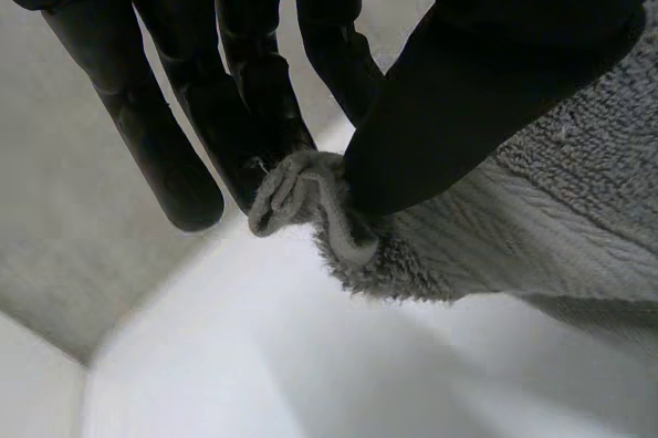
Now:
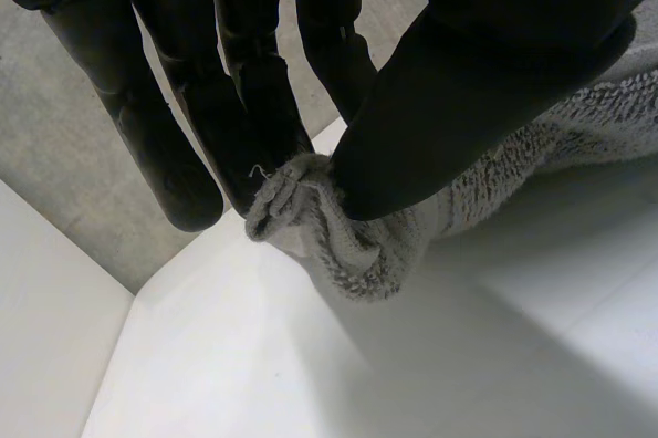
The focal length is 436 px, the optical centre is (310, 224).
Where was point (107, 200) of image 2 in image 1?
[48, 259]
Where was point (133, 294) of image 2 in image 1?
[84, 365]
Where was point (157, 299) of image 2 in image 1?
[123, 375]
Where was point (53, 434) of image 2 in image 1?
out of view
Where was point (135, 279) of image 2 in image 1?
[85, 346]
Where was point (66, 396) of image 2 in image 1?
out of view
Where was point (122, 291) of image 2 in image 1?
[71, 363]
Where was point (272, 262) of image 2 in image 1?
[285, 343]
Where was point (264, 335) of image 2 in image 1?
out of view
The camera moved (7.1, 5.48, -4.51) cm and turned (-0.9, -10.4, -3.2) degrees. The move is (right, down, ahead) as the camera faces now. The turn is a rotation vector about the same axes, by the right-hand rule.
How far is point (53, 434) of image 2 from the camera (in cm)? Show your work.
In image 1: out of view, so can't triangulate
Depth ~ 37.3 cm
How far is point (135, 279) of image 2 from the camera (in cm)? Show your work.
In image 1: (85, 346)
Lens distortion: small
Corrected for the turn = (85, 346) rotated by (0.9, 10.4, 3.2) degrees = (173, 320)
Shift in y = 320 - 279 = 41 px
Pixels from centre = 320 - 224 = 96 px
Depth = (focal length * move down - pixels from centre * move ahead) / shift = (436 * 5.48 - 96 * (-4.51)) / 41 = (2389.28 - (-432.96)) / 41 = 2822.24 / 41 = 68.8 cm
